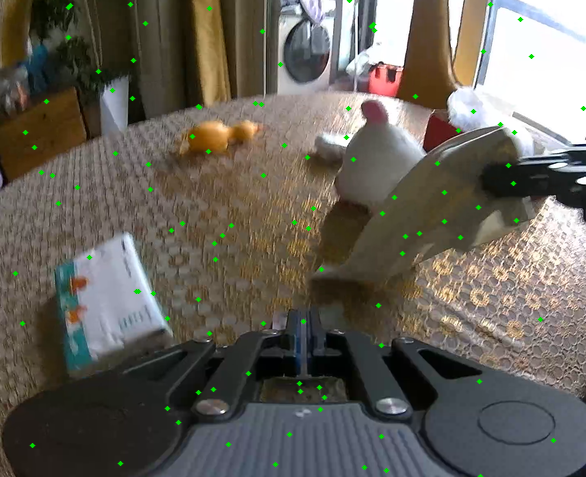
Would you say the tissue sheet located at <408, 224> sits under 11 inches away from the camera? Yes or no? Yes
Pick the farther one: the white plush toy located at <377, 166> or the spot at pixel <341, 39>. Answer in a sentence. Comparing the spot at pixel <341, 39> and the white plush toy located at <377, 166>, the more distant object is the spot at pixel <341, 39>.
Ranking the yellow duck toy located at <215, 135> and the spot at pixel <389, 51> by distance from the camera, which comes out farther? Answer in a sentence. Of the yellow duck toy located at <215, 135> and the spot at pixel <389, 51>, the camera is farther from the spot at pixel <389, 51>.
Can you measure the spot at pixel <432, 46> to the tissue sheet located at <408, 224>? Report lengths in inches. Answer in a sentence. Measured in 3D, the distance from the spot at pixel <432, 46> to the tissue sheet located at <408, 224> is 34.7 inches.
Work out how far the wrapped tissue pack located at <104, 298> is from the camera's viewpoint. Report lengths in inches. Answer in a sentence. The picture puts the wrapped tissue pack located at <104, 298> at a depth of 7.6 inches.
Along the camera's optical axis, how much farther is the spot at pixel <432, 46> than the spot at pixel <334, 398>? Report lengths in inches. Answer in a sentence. The depth gap between the spot at pixel <334, 398> and the farther spot at pixel <432, 46> is 22.1 inches.
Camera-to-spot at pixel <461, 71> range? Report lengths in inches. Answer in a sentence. Looking through the camera, the spot at pixel <461, 71> is about 34.7 inches away.
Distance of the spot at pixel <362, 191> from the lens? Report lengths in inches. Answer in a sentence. The spot at pixel <362, 191> lies at roughly 11.1 inches from the camera.
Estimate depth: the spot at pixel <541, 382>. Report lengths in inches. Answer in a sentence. The spot at pixel <541, 382> has a depth from the camera of 6.3 inches.
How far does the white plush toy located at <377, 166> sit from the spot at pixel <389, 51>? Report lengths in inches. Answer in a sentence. The segment joining the spot at pixel <389, 51> and the white plush toy located at <377, 166> has a length of 108.8 inches.
